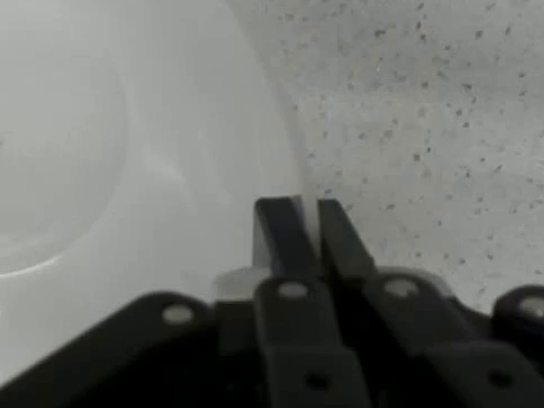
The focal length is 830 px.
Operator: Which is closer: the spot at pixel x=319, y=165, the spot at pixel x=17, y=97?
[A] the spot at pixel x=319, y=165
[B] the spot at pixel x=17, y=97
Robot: B
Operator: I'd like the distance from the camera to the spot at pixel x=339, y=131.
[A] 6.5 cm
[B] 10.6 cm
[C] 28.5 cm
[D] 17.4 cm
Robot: C
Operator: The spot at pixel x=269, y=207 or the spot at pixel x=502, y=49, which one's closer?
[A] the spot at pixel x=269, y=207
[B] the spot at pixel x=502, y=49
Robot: A
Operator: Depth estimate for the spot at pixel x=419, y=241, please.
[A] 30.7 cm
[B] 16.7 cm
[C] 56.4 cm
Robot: A
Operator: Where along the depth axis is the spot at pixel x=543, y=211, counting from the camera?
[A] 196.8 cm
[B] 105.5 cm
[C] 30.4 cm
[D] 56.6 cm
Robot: C
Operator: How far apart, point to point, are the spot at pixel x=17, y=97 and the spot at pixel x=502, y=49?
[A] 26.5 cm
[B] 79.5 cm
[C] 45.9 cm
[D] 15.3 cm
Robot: D
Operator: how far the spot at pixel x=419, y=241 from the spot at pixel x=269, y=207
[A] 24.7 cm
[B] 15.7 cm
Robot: B
